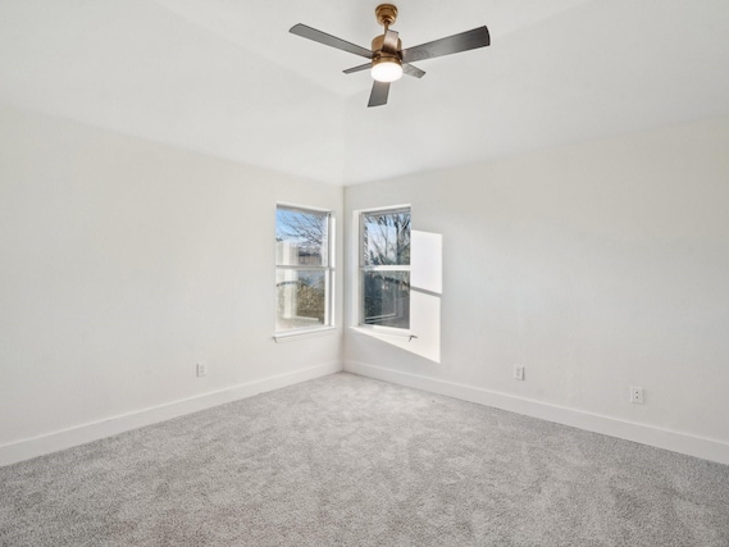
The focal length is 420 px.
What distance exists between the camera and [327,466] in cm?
263

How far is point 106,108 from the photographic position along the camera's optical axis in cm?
290

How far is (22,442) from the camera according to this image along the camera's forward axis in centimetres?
273

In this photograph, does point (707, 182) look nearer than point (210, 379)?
Yes

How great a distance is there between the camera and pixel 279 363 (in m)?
4.37

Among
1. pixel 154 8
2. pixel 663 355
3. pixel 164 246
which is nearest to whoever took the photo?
pixel 154 8

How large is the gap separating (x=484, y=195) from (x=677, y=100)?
5.02ft

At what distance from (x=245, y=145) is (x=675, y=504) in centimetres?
392

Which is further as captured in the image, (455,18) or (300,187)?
(300,187)

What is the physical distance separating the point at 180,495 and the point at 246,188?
266 centimetres

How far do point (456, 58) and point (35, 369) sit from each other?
347 cm

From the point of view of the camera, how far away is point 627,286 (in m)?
3.04

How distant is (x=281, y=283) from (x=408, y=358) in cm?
157

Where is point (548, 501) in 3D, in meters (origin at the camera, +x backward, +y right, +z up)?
(-2.22, 0.99, -1.22)

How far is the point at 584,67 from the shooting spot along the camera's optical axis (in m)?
2.60

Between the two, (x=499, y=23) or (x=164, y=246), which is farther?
(x=164, y=246)

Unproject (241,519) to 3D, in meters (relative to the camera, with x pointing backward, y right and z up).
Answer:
(-2.09, -0.61, -1.22)

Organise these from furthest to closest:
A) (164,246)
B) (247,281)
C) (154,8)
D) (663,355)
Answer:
(247,281), (164,246), (663,355), (154,8)

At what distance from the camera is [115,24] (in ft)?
7.82

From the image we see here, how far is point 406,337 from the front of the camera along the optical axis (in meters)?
4.39

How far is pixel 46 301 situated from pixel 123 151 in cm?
119

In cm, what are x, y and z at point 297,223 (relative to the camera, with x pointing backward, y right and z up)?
(-468, -74, 56)

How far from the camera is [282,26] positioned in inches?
102
